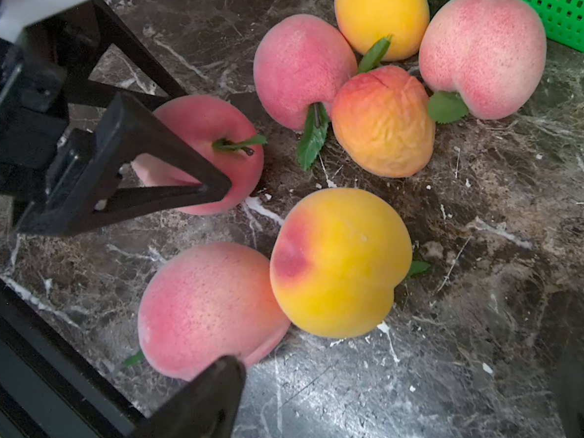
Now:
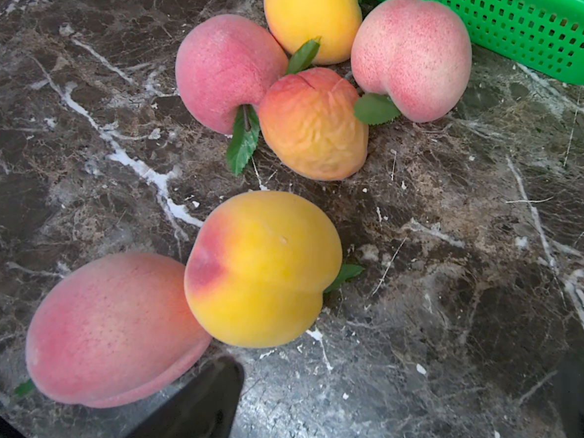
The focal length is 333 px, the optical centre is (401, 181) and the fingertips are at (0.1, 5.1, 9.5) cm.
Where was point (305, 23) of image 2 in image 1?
[377, 21]
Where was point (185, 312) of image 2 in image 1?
[269, 300]
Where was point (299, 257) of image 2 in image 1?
[378, 254]
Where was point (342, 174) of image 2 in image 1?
[408, 172]
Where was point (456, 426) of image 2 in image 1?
[524, 427]
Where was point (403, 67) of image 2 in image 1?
[478, 65]
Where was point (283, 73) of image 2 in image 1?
[354, 71]
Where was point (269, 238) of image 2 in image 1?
[351, 235]
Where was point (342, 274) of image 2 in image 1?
[411, 271]
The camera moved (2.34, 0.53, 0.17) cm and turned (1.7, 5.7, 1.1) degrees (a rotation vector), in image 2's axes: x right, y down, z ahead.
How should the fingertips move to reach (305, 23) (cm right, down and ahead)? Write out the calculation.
Match in image 1: (377, 21)
Lens distortion: small
Without the rotation = (377, 21) rotated by (-1.7, -5.7, -1.1) degrees = (341, 32)
Disparity in x = 341 − 305 = 36 px
Pixels from centre = 341 − 401 = -60 px
Depth = (focal length × move right − pixels from centre × move ahead) / disparity = (333 × 2.34 − (-60) × 0.17) / 36 = (779.22 − (-10.2)) / 36 = 789.42 / 36 = 21.9 cm
Right of the camera ≈ -6.3 cm
Down from the camera ≈ -9.7 cm
Offset = (right, down, depth) − fingertips = (-6.3, -9.7, 21.9) − (0.1, 5.1, 9.5) = (-6.4, -14.8, 12.4) cm
If I closed now, would that point be between the fingertips? no
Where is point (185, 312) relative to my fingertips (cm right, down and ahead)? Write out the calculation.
Match in image 1: (269, 300)
Lens distortion: small
Without the rotation = (269, 300) rotated by (-1.7, -5.7, -1.1) degrees = (230, 320)
Disparity in x = 230 − 185 = 45 px
Pixels from centre = 230 − 401 = -171 px
Depth = (focal length × move right − pixels from centre × move ahead) / disparity = (333 × 2.34 − (-171) × 0.17) / 45 = (779.22 − (-29.07)) / 45 = 808.29 / 45 = 18.0 cm
Right of the camera ≈ -11.7 cm
Down from the camera ≈ 6.7 cm
Offset = (right, down, depth) − fingertips = (-11.7, 6.7, 18.0) − (0.1, 5.1, 9.5) = (-11.8, 1.6, 8.5) cm
If I closed now, would that point be between the fingertips? no
